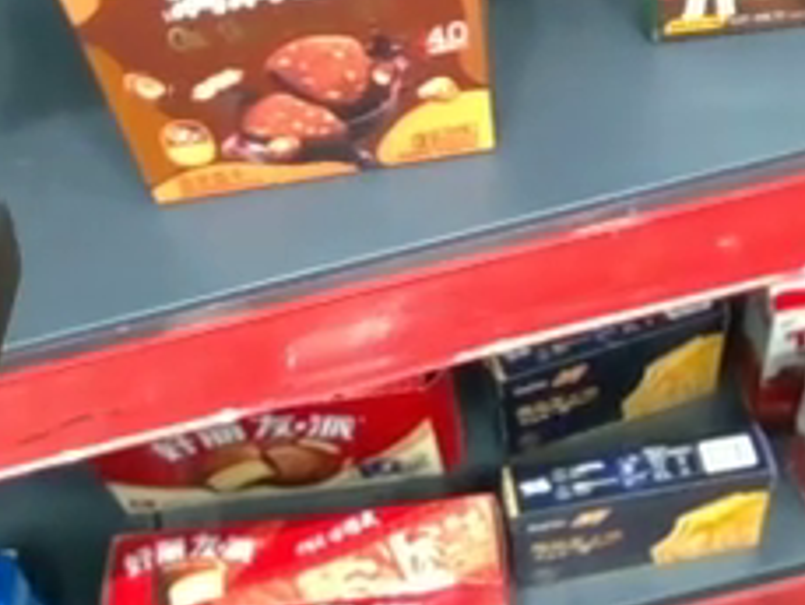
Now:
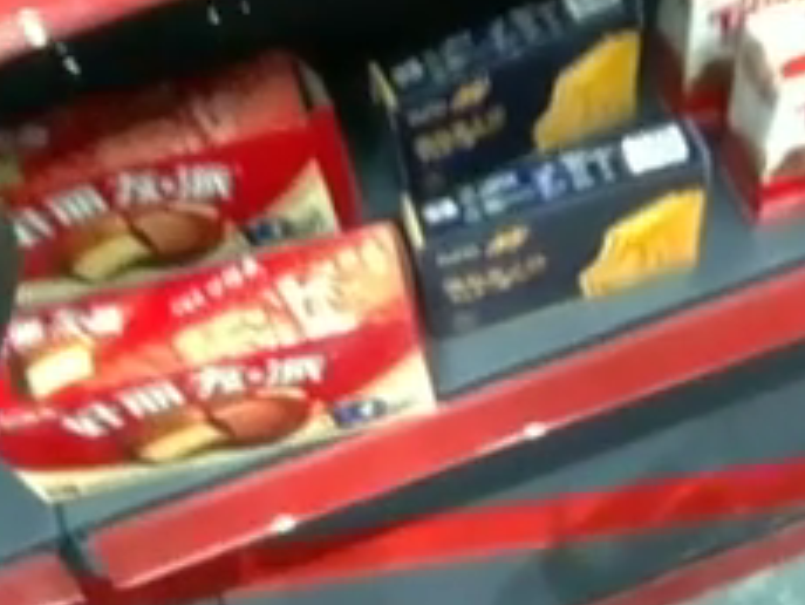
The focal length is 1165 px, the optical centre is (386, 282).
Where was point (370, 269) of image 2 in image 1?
[470, 534]
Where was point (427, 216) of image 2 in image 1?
[523, 490]
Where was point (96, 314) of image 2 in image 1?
[232, 544]
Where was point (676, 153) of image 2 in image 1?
[746, 459]
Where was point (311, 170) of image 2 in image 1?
[424, 425]
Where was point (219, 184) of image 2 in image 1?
[344, 428]
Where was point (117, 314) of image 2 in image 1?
[249, 546]
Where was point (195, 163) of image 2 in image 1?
[326, 412]
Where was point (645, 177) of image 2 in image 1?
[717, 476]
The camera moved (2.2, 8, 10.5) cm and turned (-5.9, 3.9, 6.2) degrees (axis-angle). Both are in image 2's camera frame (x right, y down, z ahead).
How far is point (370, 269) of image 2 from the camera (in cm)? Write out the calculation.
Same point in image 1: (470, 534)
Lens distortion: small
Without the rotation = (470, 534) rotated by (5.9, -3.9, -6.2) degrees = (410, 404)
Parallax in y = 404 − 269 = 135 px
Pixels from centre = 404 − 282 = 122 px
Depth = (focal length × move down − pixels from centre × move ahead) / parallax = (1165 × 8 − 122 × 10.5) / 135 = (9320 − 1281) / 135 = 8039 / 135 = 59.5 cm
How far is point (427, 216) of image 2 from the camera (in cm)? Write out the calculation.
Same point in image 1: (523, 490)
Lens distortion: small
Without the rotation = (523, 490) rotated by (5.9, -3.9, -6.2) degrees = (457, 356)
Parallax in y = 356 − 216 = 140 px
Pixels from centre = 356 − 282 = 74 px
Depth = (focal length × move down − pixels from centre × move ahead) / parallax = (1165 × 8 − 74 × 10.5) / 140 = (9320 − 777) / 140 = 8543 / 140 = 61.0 cm
